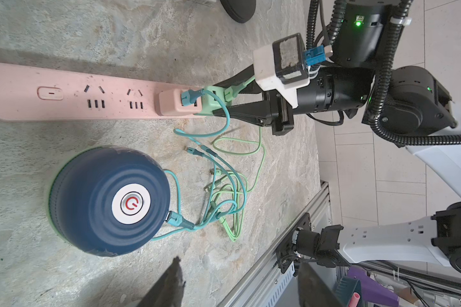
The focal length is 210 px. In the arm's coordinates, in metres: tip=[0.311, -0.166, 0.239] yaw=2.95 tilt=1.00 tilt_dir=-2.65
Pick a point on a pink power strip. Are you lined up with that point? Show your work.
Pink power strip: at (30, 93)
Spot straight below the gripper: (131, 226)
Offset right in the picture ≈ -0.054 m
Offset up in the picture ≈ 0.104 m
Picture right, in the arm's axes = (cos(yaw), sin(yaw)) = (cos(2.95), sin(2.95)) = (-0.982, 0.190)
Picture up, in the arm's axes = (-sin(yaw), cos(yaw)) = (-0.190, -0.982)
Move = offset right × picture right + offset up × picture up = -0.054 × (-0.982, 0.190) + 0.104 × (-0.190, -0.982) = (0.033, -0.112) m
New position = tip + move = (0.311, -0.166) + (0.033, -0.112) = (0.344, -0.278) m
Length of the move = √(0.033² + (-0.112)²) = 0.117 m
Lined up (within 0.02 m)? 0.117 ≥ 0.02, so no
